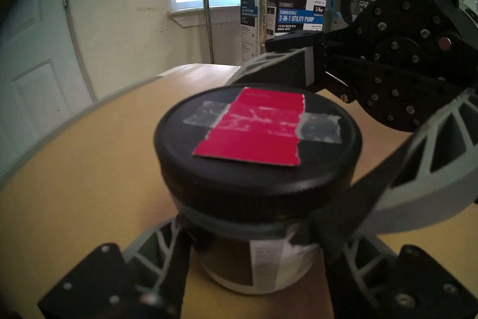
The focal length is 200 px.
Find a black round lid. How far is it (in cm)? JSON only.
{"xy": [244, 192], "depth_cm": 5.0}
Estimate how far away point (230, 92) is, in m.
0.085
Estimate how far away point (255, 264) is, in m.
0.072
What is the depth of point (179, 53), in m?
0.846
